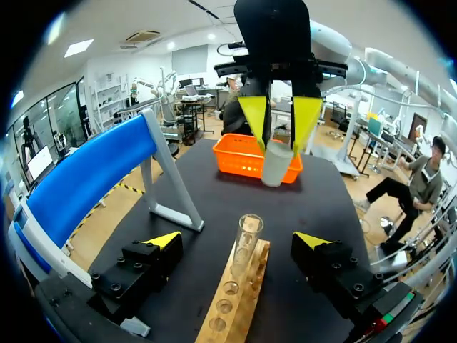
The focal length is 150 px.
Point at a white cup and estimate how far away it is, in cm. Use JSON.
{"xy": [278, 164], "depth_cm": 9.2}
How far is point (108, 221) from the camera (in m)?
1.11
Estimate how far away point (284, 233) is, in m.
0.34
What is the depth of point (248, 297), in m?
0.21
